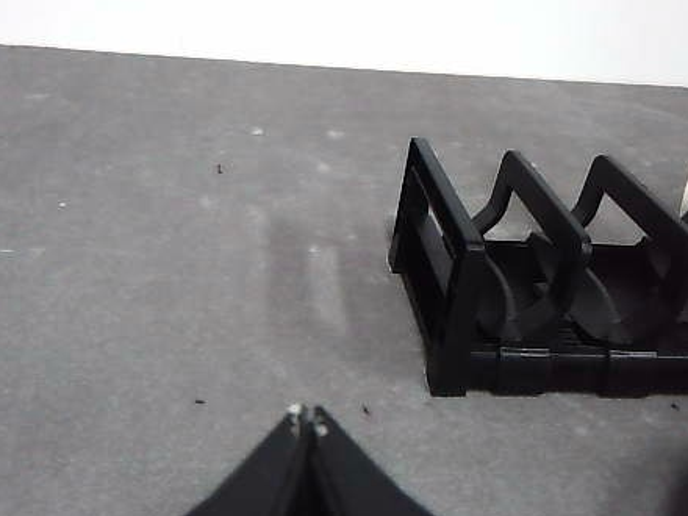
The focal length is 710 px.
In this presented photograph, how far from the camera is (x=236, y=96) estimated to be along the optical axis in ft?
2.122

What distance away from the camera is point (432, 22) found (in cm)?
76.3

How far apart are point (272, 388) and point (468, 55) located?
0.571 meters

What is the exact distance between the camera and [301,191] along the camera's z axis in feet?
1.610

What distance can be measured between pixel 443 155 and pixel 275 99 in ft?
0.563

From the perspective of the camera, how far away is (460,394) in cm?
32.4

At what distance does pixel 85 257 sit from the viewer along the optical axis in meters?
0.385

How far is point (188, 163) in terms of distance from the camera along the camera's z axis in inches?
20.11

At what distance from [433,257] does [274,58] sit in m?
0.467

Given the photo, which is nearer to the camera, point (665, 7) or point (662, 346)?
point (662, 346)

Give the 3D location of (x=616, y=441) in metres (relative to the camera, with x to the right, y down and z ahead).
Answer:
(0.118, 0.080, 0.313)

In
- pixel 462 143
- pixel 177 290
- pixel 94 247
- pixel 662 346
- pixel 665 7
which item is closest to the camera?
pixel 662 346

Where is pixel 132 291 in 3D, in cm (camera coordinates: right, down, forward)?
(-11.0, 1.7, 36.2)

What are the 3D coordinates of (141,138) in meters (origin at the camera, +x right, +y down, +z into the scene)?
(-0.154, -0.091, 0.539)

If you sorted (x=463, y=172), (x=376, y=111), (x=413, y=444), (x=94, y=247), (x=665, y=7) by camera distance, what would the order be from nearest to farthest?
(x=413, y=444)
(x=94, y=247)
(x=463, y=172)
(x=376, y=111)
(x=665, y=7)

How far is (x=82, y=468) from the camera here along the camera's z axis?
0.260 m

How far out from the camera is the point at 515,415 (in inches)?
12.56

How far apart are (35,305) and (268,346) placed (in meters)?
0.117

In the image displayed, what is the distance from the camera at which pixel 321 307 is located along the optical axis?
1.219 feet

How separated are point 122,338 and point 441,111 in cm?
43.3

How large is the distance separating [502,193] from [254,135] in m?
0.244

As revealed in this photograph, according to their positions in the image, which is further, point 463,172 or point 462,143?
point 462,143

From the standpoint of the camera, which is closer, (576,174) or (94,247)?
(94,247)
